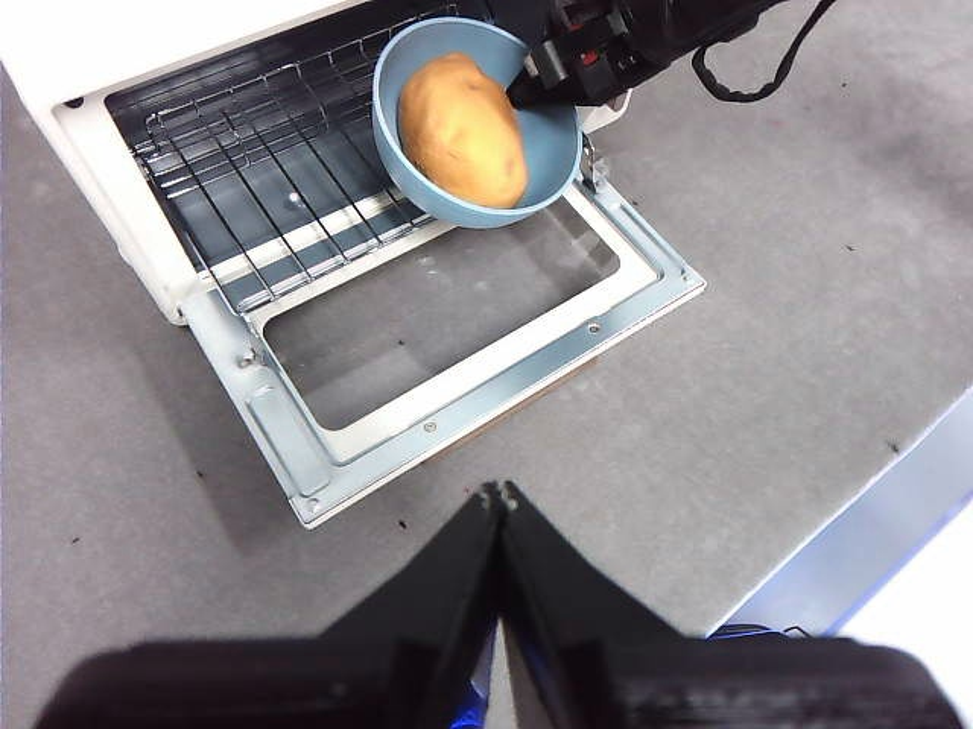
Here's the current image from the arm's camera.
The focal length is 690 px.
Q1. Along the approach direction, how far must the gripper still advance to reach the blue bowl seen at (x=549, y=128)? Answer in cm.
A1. 35.2 centimeters.

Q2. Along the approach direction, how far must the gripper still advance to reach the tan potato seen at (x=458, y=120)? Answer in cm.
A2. 31.6 centimeters.

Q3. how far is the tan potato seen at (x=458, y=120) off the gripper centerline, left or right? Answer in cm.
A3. Left: 2.3 centimeters.

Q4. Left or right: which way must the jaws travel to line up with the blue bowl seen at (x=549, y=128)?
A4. Right.

